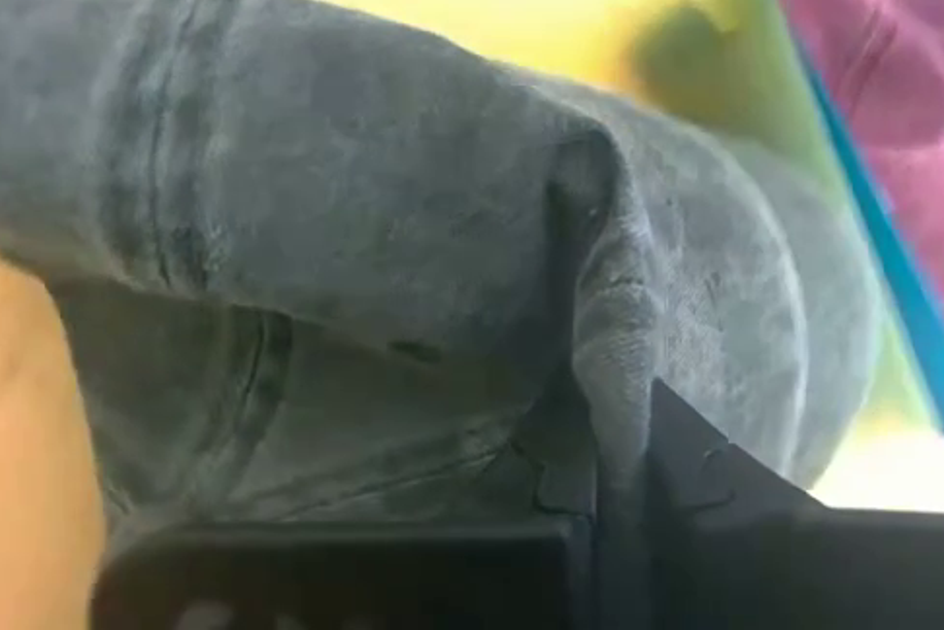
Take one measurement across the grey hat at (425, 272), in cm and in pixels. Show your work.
True size ≈ 21.8 cm
Edge pixels: (3, 256), (877, 290)
Apparent size = sqrt((877 - 3)^2 + (290 - 256)^2) = 875 px
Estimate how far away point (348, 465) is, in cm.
12.2
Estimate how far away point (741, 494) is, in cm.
6.3
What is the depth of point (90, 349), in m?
0.12
